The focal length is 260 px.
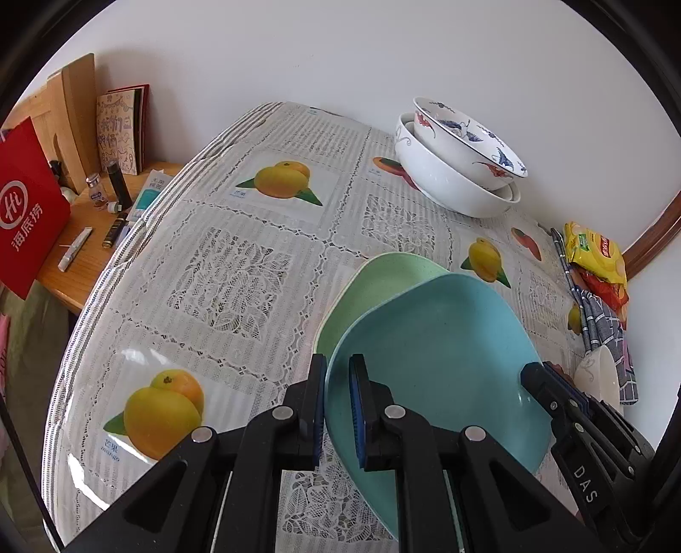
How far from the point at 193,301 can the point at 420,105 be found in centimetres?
36.2

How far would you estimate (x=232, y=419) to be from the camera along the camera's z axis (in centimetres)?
14.1

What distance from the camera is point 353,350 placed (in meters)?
0.116

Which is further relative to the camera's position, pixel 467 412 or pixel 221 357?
pixel 221 357

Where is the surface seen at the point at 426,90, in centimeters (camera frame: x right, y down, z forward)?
(14.4, -33.0, 30.6)

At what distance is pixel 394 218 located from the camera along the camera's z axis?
26.6 centimetres

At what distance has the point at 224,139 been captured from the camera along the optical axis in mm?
265

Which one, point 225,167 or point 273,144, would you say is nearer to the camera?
point 225,167

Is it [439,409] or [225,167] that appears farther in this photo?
[225,167]

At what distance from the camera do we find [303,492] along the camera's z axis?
0.427 feet

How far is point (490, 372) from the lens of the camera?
14.0cm

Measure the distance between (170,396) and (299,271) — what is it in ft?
0.437

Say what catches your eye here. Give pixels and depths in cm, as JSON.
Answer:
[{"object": "tablecloth", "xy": [221, 272], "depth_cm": 18.5}, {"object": "green plate", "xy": [383, 280], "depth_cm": 19.0}]

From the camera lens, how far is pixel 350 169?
28.9cm

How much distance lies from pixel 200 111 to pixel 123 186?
0.209 meters

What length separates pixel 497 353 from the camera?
0.144 m

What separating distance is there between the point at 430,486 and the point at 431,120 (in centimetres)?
30.6

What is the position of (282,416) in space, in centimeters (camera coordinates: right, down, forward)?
(-1.6, 3.7, 7.4)
